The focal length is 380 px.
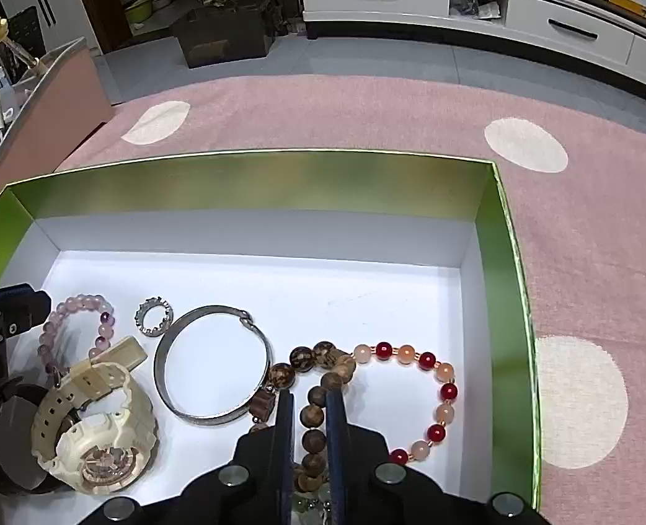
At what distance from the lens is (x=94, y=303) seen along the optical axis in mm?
204

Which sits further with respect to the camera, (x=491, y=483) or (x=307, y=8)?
(x=307, y=8)

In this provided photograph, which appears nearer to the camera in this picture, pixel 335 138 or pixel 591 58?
pixel 335 138

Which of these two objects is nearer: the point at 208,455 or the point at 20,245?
the point at 208,455

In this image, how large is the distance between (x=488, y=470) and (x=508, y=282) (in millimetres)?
63

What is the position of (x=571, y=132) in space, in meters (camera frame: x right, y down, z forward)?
(0.220, -0.122, 0.275)

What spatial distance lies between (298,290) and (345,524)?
144mm

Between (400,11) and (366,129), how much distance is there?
56.40 inches

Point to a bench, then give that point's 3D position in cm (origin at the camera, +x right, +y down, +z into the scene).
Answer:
(597,222), at (19.0, -3.3, 21.4)

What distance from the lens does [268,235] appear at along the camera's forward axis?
7.74 inches

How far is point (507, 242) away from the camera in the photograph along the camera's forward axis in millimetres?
119

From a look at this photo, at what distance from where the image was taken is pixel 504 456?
0.095 meters

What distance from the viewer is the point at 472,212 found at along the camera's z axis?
6.40 inches

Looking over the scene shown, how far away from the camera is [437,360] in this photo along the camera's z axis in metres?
0.168

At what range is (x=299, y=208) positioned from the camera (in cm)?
17.8

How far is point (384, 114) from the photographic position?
11.52 inches

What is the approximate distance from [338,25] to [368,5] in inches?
6.99

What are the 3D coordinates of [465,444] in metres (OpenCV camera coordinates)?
(0.060, 0.074, 0.137)

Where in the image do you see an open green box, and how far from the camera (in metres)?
[255, 179], 0.166 metres
